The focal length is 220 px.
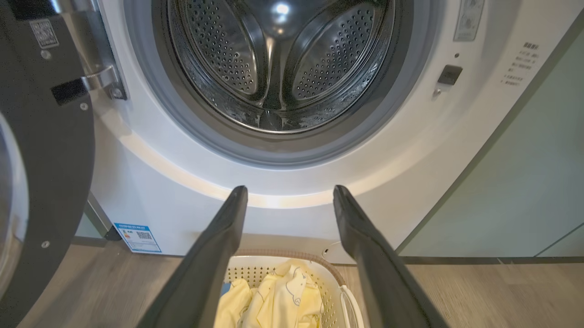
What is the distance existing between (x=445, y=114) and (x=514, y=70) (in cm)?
8.1

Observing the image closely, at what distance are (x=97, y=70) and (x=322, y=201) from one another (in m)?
0.35

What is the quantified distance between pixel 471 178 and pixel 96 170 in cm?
58.0

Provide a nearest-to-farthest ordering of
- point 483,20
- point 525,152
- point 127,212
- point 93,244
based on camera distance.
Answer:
1. point 483,20
2. point 525,152
3. point 127,212
4. point 93,244

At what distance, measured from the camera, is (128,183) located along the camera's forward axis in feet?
1.14

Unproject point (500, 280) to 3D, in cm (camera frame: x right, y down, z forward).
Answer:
(58.4, 33.7, 59.3)

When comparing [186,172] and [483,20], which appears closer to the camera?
[483,20]

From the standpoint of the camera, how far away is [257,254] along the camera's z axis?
409 mm

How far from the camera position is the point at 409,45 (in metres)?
0.24

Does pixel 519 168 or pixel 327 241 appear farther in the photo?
pixel 327 241

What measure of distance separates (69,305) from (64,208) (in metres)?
0.38

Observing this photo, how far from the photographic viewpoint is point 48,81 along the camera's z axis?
188mm

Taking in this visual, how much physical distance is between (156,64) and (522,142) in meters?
0.49

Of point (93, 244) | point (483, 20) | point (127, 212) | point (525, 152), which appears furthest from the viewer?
point (93, 244)

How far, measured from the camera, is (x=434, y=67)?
25.2 centimetres

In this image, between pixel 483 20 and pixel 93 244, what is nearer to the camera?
pixel 483 20

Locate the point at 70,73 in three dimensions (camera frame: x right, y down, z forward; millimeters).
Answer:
(-214, -84, 207)

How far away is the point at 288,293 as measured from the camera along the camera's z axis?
373 mm

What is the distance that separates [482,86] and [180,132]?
380mm

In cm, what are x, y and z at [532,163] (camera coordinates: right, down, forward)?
(37.5, 0.6, 32.9)

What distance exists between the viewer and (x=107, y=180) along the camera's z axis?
345 mm

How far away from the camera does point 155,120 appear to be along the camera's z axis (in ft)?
0.97

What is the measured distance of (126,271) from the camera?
497mm
